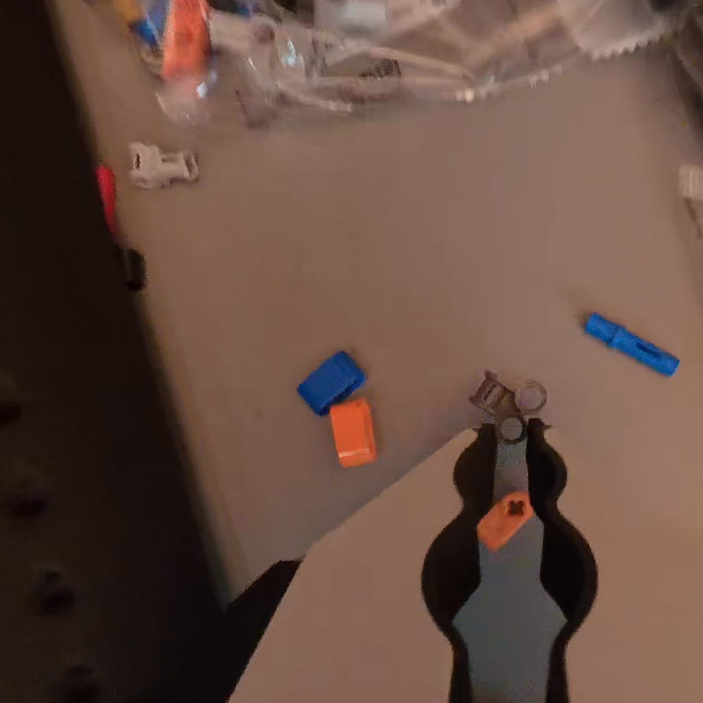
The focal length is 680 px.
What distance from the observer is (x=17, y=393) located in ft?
0.570

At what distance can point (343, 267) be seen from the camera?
7.17 inches

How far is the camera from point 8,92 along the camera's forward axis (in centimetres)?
19.4

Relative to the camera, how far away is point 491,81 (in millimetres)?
178

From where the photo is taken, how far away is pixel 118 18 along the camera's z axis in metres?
0.211

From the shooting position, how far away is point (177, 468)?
0.175m

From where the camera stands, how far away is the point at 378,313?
6.98 inches

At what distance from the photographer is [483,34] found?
18.1 cm
